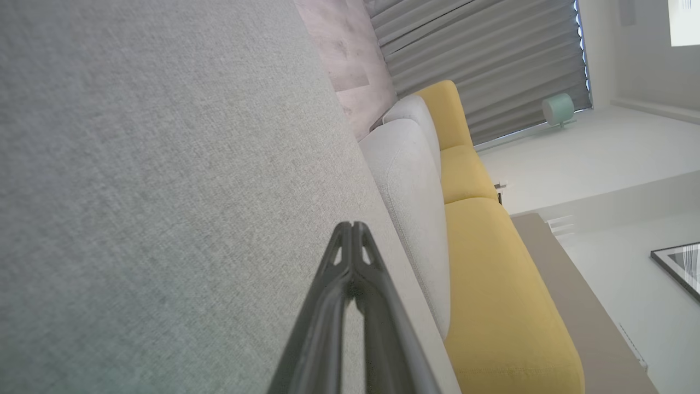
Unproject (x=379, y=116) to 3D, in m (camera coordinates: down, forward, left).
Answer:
(-0.765, 2.213, -0.252)

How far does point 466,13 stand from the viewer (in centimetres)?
286.7

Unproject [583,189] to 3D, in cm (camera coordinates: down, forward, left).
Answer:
(-12.6, 174.2, -157.7)

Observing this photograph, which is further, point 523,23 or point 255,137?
point 523,23

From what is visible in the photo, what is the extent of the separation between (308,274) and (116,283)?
10.8cm

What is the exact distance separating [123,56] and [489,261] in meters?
1.231

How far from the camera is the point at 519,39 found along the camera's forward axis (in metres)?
2.848

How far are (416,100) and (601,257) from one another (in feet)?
5.442

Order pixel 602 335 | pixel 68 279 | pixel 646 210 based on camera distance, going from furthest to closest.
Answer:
pixel 646 210, pixel 602 335, pixel 68 279

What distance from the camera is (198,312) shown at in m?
0.116

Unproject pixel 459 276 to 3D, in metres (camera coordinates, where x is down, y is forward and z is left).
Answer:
(0.278, 1.081, -0.446)

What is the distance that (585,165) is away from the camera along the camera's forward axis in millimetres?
1972

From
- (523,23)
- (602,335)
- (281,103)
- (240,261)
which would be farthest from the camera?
(523,23)

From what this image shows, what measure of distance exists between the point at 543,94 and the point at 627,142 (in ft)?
4.188

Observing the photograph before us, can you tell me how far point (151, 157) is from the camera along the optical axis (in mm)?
114

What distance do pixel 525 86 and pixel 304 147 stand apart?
147.58 inches

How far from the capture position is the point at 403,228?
639 millimetres

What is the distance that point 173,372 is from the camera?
3.99 inches

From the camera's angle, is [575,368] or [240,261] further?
[575,368]

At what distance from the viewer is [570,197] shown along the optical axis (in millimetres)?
1731

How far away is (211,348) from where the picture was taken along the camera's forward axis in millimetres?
116

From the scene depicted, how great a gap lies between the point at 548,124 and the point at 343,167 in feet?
12.265

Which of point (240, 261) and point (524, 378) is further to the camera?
point (524, 378)
